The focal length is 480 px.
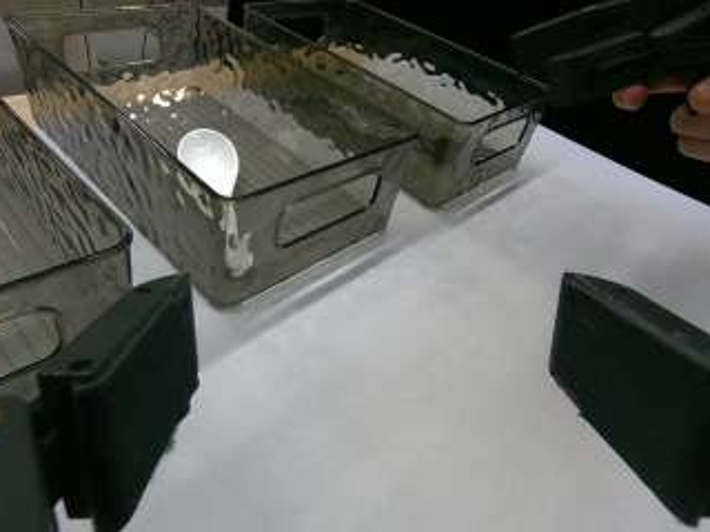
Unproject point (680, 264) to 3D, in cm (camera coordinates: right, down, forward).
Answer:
(27.1, -0.1, 40.9)

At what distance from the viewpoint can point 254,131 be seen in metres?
0.418

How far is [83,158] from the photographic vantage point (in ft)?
1.048

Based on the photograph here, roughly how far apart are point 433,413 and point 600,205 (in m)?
0.312

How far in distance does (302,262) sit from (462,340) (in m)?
0.107

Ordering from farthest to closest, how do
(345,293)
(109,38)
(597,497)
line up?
(109,38) → (345,293) → (597,497)

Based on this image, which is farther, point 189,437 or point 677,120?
point 677,120

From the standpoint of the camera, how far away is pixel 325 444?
22.2cm

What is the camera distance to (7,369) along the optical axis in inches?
8.22

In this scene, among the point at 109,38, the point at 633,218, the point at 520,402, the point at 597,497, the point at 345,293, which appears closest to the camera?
the point at 597,497

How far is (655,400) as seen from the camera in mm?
73

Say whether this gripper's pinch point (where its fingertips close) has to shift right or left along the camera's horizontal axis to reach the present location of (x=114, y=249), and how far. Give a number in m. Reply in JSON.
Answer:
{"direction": "left", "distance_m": 0.097}

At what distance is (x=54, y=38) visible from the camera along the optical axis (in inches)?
13.86

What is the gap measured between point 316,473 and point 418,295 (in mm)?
136

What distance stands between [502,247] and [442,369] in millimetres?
139

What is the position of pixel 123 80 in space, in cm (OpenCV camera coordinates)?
(-20.0, -15.9, 40.5)

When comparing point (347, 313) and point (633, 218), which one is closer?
point (347, 313)

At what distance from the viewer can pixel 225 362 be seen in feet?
0.796

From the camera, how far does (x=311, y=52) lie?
40.4 cm

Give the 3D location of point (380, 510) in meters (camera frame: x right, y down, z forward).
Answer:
(0.011, 0.105, 0.205)

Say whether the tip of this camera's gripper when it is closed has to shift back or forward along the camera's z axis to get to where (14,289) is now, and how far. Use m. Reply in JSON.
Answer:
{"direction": "forward", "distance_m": 0.044}

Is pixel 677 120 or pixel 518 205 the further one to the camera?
pixel 518 205

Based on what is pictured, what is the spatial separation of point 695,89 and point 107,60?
407 millimetres

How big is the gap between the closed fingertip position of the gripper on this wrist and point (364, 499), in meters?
0.132

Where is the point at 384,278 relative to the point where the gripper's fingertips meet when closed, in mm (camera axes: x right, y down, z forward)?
(14, 0, 203)

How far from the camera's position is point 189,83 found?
44.5 centimetres

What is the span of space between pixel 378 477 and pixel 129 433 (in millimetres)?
171
